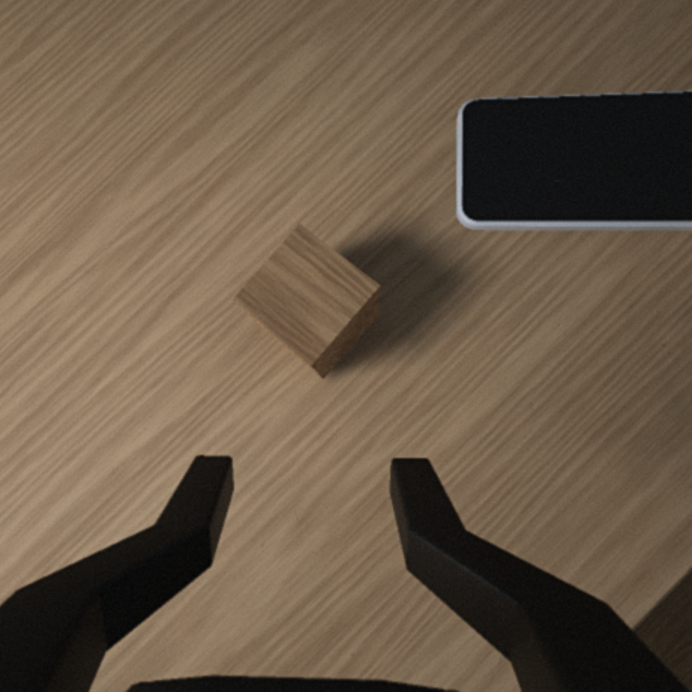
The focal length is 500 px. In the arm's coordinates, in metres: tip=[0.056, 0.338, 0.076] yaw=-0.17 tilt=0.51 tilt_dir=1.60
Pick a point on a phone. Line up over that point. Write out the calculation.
Phone: at (623, 161)
Where the gripper would land: (345, 457)
Error right in the image ≈ 0.146 m
Error up in the image ≈ 0.152 m
Image right, in the arm's axes = (cos(yaw), sin(yaw)) = (cos(-0.17), sin(-0.17)) = (0.986, -0.169)
Image up, in the arm's axes = (-sin(yaw), cos(yaw)) = (0.169, 0.986)
Move = error right × image right + error up × image up = 0.146 × (0.986, -0.169) + 0.152 × (0.169, 0.986) = (0.170, 0.125) m
Target = tip + move = (0.056, 0.338) + (0.170, 0.125) = (0.226, 0.463) m
Length of the move = √(0.170² + 0.125²) = 0.211 m
Lined up to begin with (within 0.02 m)? 0.211 ≥ 0.02, so no
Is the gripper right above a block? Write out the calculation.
Block: at (311, 300)
Where the gripper would land: (345, 457)
Error right in the image ≈ -0.012 m
Error up in the image ≈ 0.070 m
Image right, in the arm's axes = (cos(yaw), sin(yaw)) = (cos(-0.17), sin(-0.17)) = (0.986, -0.169)
Image up, in the arm's axes = (-sin(yaw), cos(yaw)) = (0.169, 0.986)
Move = error right × image right + error up × image up = -0.012 × (0.986, -0.169) + 0.070 × (0.169, 0.986) = (0.000, 0.071) m
Target = tip + move = (0.056, 0.338) + (0.000, 0.071) = (0.056, 0.409) m
Length of the move = √(0.000² + 0.071²) = 0.071 m
Lined up (within 0.02 m)? 0.071 ≥ 0.02, so no
